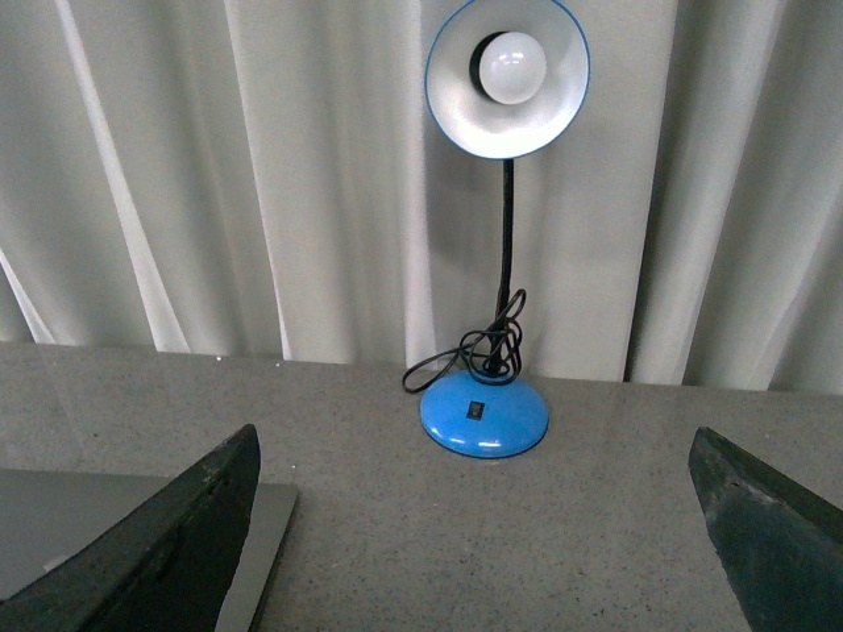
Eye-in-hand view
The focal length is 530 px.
Is the whole lamp seen at x=485, y=410 sitting left or right of the fingertips?
a. right b. left
-> a.
After a 10 cm push forward along its pointing axis, is the end effector still shy of the whole lamp seen at x=485, y=410?
a. No b. Yes
-> b.
